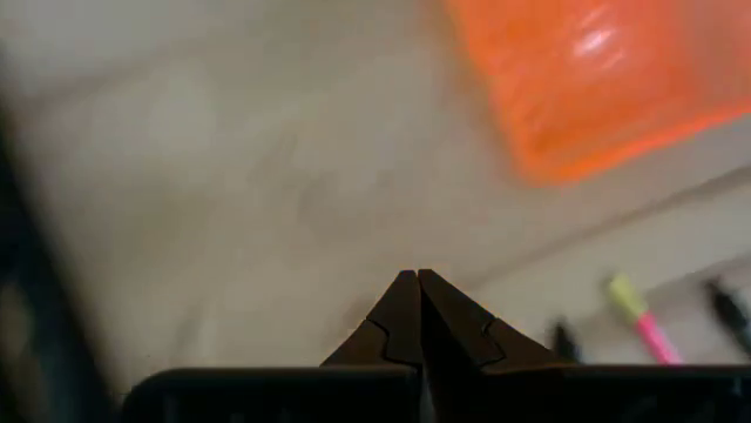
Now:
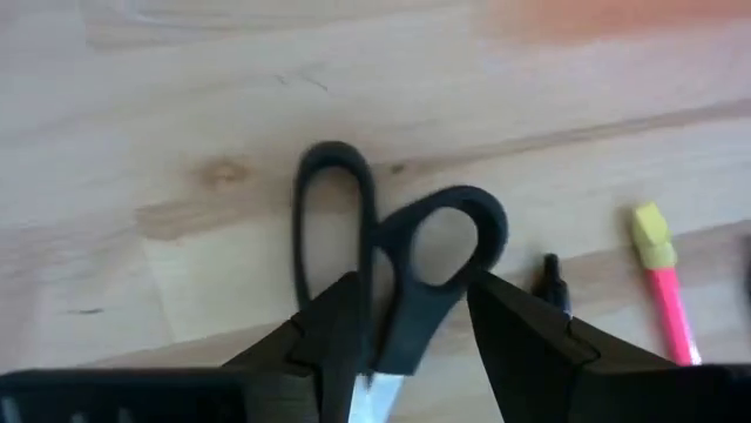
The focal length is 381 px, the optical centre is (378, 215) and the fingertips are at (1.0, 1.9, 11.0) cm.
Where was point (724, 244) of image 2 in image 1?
[689, 290]
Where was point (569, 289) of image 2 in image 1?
[580, 338]
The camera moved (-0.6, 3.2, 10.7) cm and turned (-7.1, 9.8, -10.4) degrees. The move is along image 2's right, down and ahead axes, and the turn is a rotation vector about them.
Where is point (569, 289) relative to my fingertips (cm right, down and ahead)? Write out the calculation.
Match in image 1: (580, 338)
Lens distortion: small
Corrected for the turn = (580, 338) rotated by (7.1, -9.8, 10.4) degrees = (479, 307)
Parallax in x = 479 - 569 = -90 px
Pixels from centre = 479 - 378 = 101 px
Depth = (focal length * move right - pixels from centre * move ahead) / parallax = (381 * (-0.6) - 101 * 10.7) / (-90) = (-228.6 - 1080.7) / (-90) = -1309.3 / (-90) = 14.5 cm
Right of the camera = (x - centre x) * depth / focal length = (569 - 378) * 14.5 / 381 = 7.3 cm
Down from the camera = (y - centre y) * depth / focal length = (289 - 215) * 14.5 / 381 = 2.8 cm
From the fingertips = (right, down, depth) - fingertips = (7.3, 2.8, 14.5) - (1.0, 1.9, 11.0) = (6.3, 0.9, 3.5) cm
Would closing now pinch that exact spot? no
